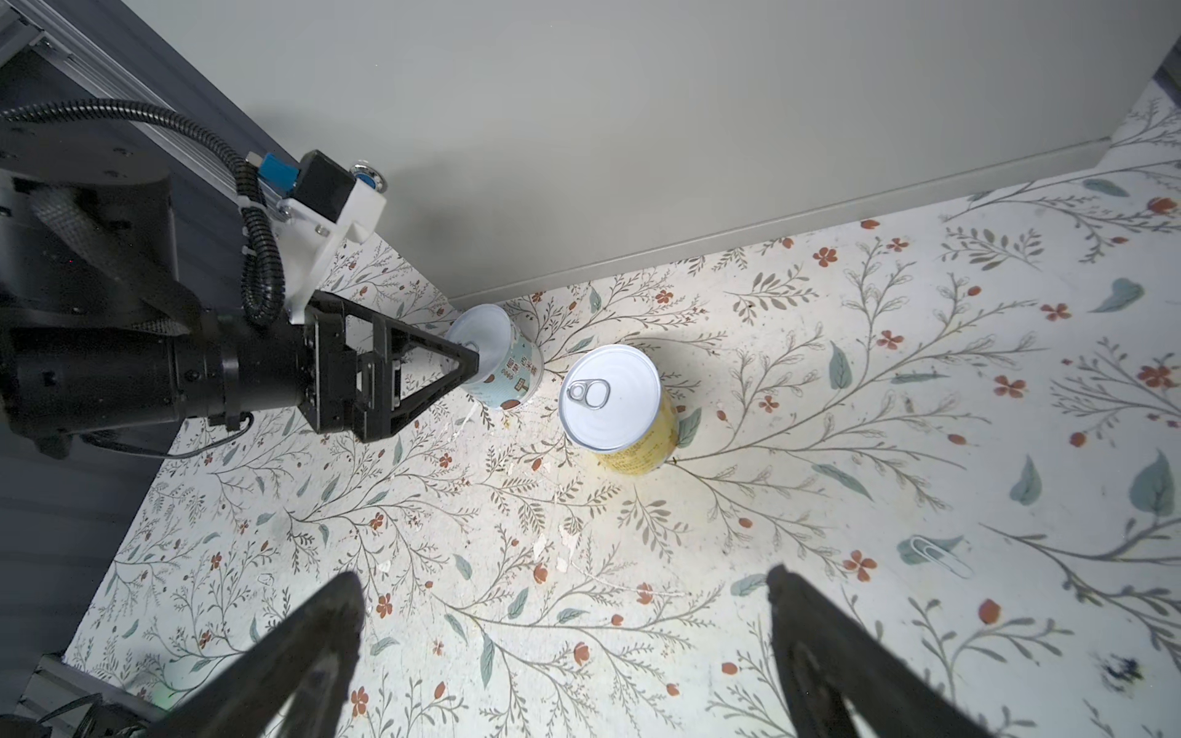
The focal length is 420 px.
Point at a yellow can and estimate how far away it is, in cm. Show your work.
Location: (617, 413)
Edges: (568, 435), (664, 390)
Apparent span = sqrt((664 - 568)**2 + (435 - 390)**2) = 106 px
True span ~ 7.1 cm
Distance = focal length * true span / apparent span = 420 * 7.1 / 106 = 28.1 cm
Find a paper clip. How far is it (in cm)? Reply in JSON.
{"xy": [937, 555], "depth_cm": 22.6}
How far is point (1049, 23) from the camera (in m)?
0.214
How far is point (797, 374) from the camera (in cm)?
29.8
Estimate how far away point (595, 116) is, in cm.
27.6
